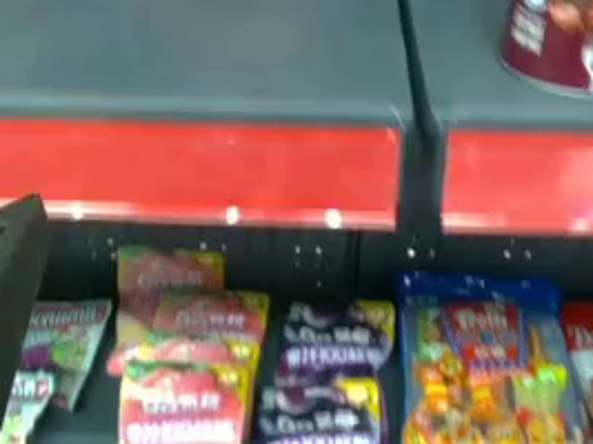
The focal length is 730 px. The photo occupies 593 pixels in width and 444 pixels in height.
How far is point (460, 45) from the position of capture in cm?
32.5

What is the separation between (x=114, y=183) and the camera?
28.7 centimetres

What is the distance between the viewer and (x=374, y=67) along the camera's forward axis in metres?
0.30

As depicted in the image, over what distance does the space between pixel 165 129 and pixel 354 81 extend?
0.08 metres

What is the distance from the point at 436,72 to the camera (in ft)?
1.01

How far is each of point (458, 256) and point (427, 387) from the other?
0.16 metres

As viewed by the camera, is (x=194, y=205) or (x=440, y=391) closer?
(x=194, y=205)

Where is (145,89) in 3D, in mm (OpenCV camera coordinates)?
(-60, -53, 291)

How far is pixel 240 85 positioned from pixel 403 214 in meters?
0.08

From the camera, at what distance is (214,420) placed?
0.61 meters

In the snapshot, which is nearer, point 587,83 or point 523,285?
point 587,83

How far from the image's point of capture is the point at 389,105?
11.00 inches

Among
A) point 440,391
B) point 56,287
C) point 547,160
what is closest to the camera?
point 547,160

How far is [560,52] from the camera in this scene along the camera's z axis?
290mm

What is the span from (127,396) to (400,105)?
44.2cm

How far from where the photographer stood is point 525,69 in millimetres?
302

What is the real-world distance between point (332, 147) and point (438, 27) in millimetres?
101

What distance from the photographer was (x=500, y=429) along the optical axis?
1.979 feet

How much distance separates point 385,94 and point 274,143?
0.157ft

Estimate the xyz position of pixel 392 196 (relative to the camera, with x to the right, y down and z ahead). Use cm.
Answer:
(3.7, -1.0, 28.1)

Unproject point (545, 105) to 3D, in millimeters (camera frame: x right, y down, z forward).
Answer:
(97, -45, 285)

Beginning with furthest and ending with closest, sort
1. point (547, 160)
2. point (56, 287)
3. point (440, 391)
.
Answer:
1. point (56, 287)
2. point (440, 391)
3. point (547, 160)

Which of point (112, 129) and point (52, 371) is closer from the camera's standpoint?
point (112, 129)
